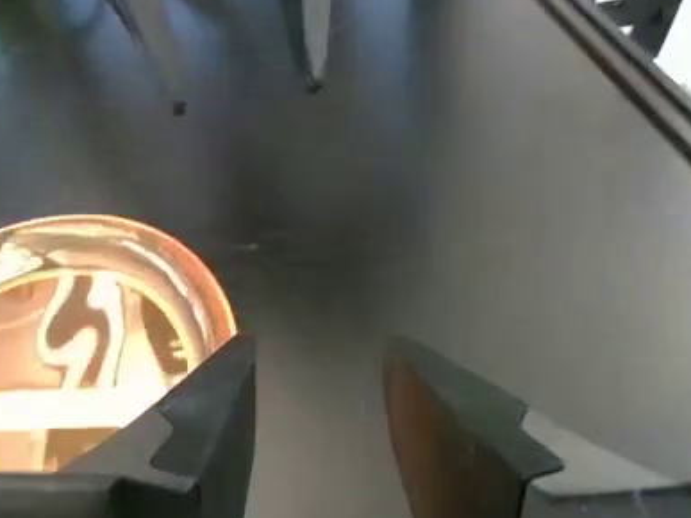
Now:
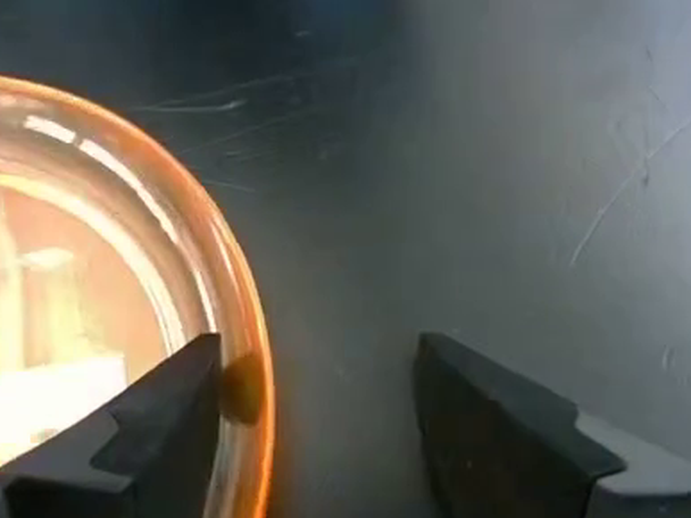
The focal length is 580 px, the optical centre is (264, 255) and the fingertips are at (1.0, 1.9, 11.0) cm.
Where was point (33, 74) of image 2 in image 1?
[127, 215]
